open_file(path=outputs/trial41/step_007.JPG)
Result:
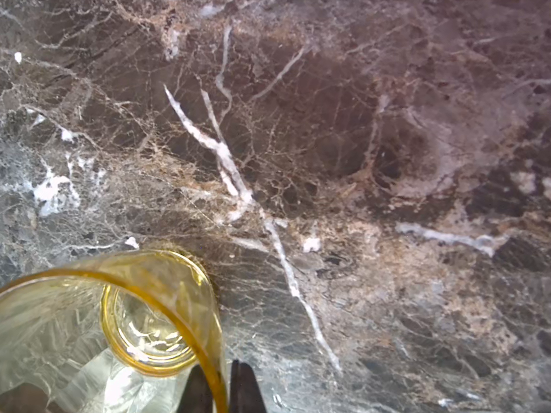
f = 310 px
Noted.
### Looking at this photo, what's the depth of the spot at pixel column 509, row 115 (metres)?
0.165 m

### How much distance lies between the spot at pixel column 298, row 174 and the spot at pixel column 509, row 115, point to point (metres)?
0.096 m

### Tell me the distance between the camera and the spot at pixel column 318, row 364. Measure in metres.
0.169 m

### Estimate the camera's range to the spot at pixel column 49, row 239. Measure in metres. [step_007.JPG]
0.174 m

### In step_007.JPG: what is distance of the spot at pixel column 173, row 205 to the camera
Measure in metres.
0.171 m

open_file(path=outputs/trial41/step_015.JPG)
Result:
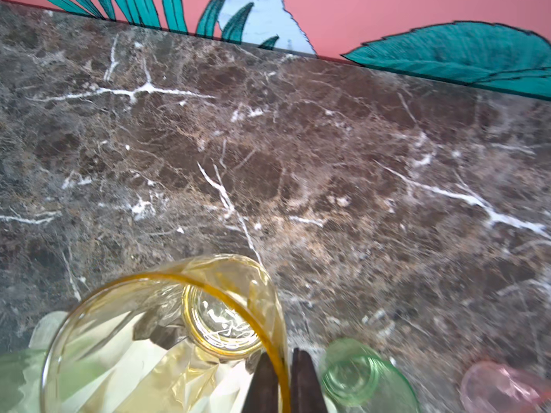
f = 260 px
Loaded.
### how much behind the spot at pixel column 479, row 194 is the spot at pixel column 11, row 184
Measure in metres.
0.081 m

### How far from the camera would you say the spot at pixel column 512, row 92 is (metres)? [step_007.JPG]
0.164 m

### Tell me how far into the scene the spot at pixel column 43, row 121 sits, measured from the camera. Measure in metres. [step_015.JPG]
0.394 m

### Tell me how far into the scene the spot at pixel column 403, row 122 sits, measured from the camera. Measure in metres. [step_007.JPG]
0.166 m

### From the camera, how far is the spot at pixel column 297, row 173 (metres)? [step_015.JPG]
0.333 m

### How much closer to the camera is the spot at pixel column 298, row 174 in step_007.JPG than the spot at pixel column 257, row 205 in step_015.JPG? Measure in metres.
0.164 m

